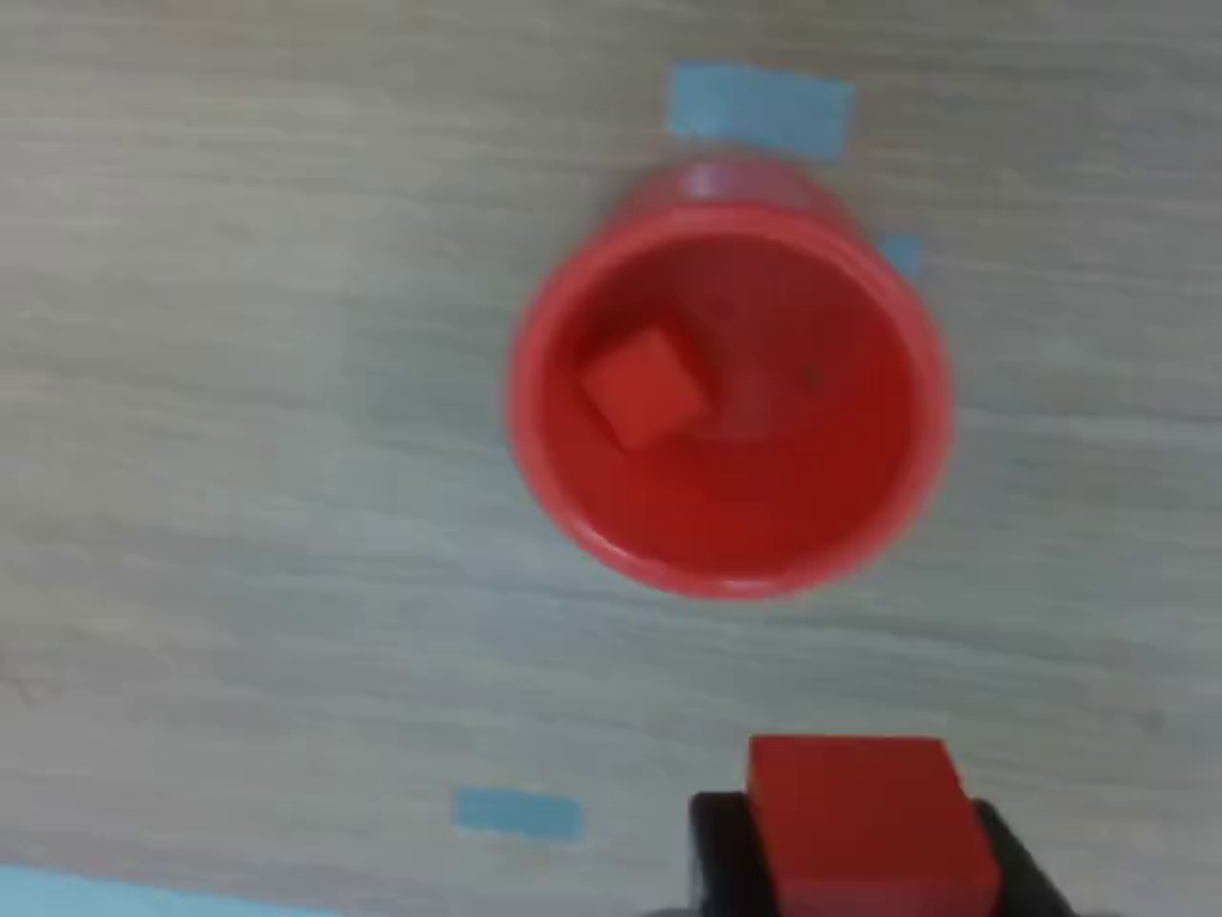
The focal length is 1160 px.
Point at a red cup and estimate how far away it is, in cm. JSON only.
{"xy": [732, 381], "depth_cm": 31.6}
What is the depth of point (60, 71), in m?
0.30
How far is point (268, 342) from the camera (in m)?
0.34
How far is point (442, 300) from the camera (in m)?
0.32
